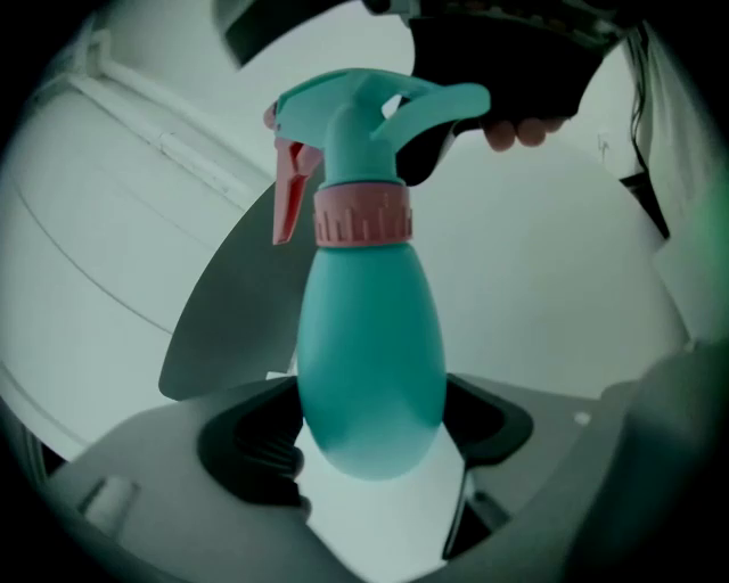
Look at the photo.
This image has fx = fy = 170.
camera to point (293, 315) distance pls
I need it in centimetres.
Approximately 37 cm.
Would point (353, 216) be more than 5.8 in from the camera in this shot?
no
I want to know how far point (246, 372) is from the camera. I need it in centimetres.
It's about 27 cm away.
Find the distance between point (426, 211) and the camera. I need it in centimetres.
Maybe 28 cm.
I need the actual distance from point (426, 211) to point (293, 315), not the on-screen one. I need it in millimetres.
It comes to 346 mm.
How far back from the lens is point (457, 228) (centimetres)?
21 cm from the camera.
